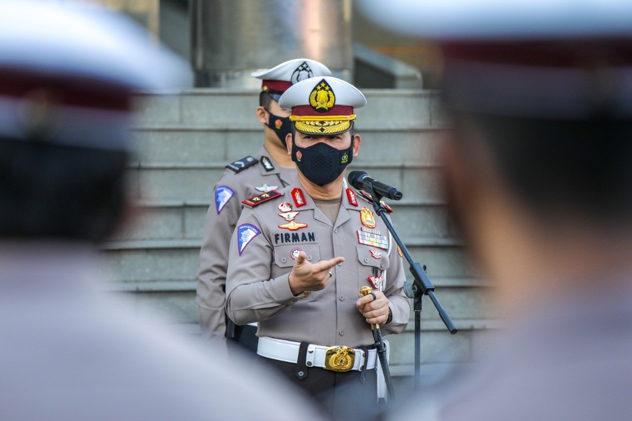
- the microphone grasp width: 0.04 m.
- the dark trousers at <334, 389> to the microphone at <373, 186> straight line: 0.55 m.
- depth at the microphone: 3.53 m.
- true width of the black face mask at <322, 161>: 0.16 m.
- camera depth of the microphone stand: 3.55 m.
